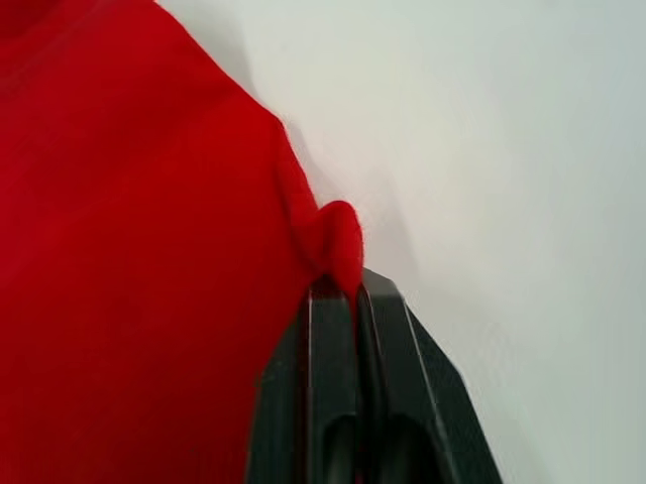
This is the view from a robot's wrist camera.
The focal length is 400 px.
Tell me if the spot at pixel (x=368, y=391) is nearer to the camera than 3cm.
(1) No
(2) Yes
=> 1
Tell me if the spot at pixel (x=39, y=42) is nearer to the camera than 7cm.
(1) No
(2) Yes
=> 1
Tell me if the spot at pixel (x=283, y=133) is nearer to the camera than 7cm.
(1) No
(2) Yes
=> 1
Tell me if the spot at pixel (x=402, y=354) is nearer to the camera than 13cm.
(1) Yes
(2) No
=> 1
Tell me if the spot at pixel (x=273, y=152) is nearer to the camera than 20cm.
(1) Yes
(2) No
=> 1
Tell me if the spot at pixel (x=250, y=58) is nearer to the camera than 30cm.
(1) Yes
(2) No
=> 1
